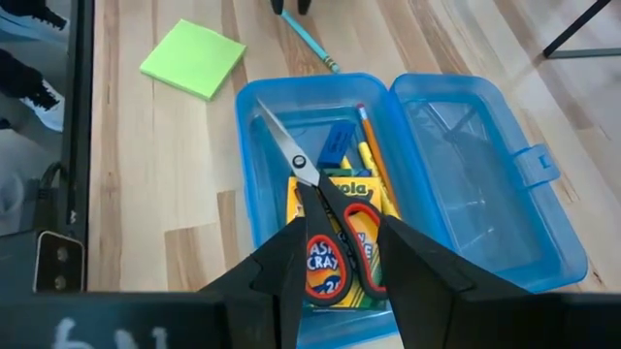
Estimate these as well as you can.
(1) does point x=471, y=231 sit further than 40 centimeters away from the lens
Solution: Nope.
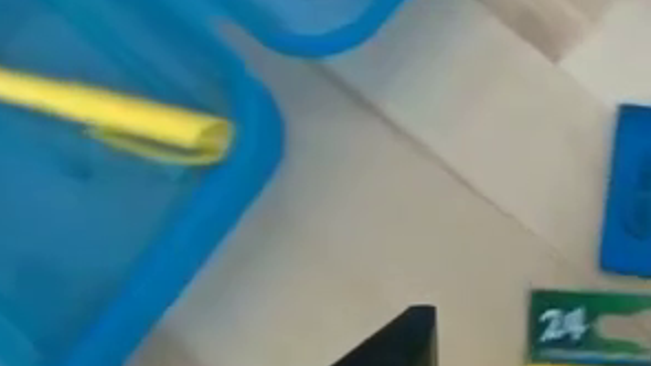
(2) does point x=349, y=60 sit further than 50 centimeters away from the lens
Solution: Nope.
